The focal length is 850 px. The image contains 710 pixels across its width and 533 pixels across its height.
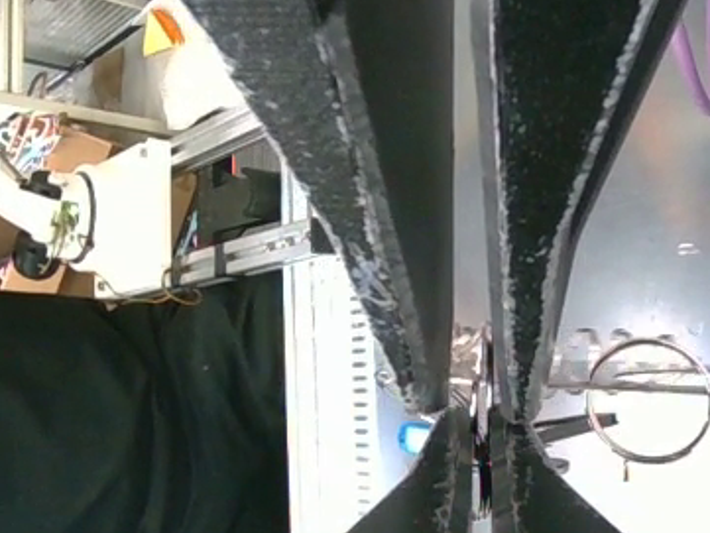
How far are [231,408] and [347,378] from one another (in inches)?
13.22

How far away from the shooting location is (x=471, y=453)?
0.375 feet

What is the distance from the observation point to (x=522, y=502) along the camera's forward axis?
0.094 metres

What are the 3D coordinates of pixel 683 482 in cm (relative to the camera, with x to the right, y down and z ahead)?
(18.3, 12.0, 44.5)

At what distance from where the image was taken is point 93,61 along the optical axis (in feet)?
10.295

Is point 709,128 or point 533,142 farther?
point 709,128

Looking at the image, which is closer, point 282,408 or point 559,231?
point 559,231

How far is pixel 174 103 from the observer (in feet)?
8.669

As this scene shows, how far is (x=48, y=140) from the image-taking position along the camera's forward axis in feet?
8.095

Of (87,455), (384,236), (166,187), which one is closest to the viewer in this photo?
(384,236)

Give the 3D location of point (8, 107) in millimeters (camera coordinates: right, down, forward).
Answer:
(-901, -418, 2454)

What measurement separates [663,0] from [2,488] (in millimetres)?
1009

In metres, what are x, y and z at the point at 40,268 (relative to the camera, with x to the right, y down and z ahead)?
(-0.315, 0.004, 0.928)

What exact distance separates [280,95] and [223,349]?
0.900 meters

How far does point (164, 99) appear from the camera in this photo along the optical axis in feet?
8.867

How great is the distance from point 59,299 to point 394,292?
41.21 inches

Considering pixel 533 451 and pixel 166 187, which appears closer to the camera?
pixel 533 451

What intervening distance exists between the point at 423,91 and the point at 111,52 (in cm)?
311.3

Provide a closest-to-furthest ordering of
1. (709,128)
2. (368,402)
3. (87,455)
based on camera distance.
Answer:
(709,128) < (368,402) < (87,455)

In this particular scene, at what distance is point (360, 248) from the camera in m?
0.109

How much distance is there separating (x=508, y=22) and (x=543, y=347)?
0.050m

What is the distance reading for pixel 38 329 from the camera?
3.437 ft

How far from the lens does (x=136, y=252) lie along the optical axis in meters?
0.891
